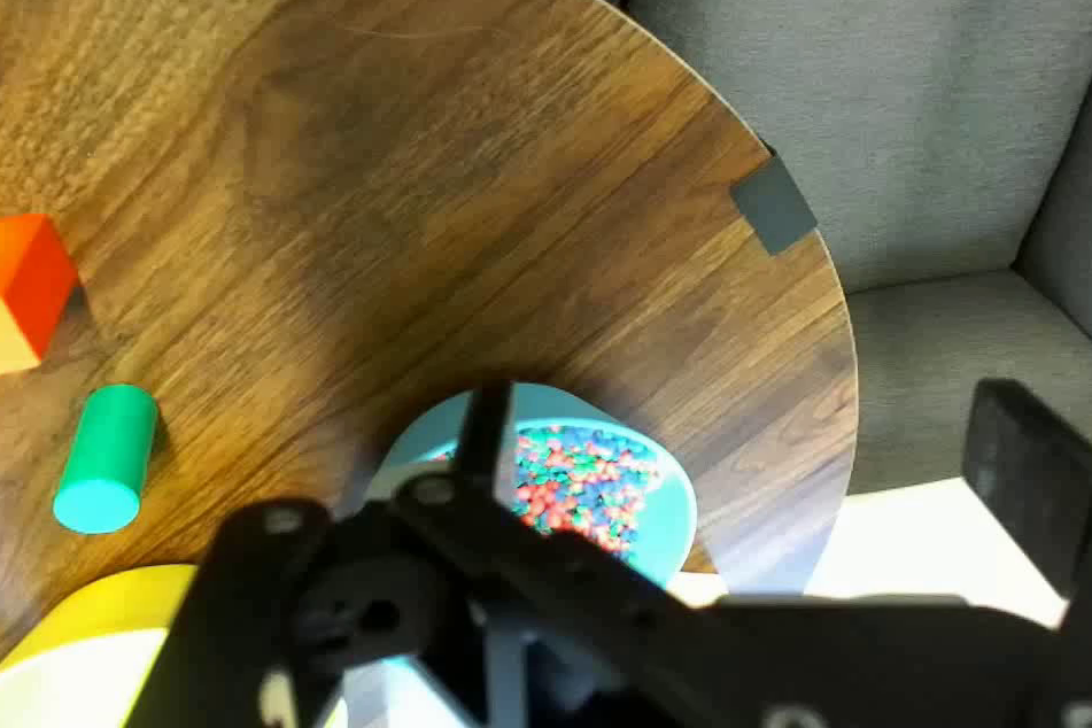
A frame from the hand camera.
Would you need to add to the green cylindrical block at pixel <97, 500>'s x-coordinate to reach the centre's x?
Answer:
yes
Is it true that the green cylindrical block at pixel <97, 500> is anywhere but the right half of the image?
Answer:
yes
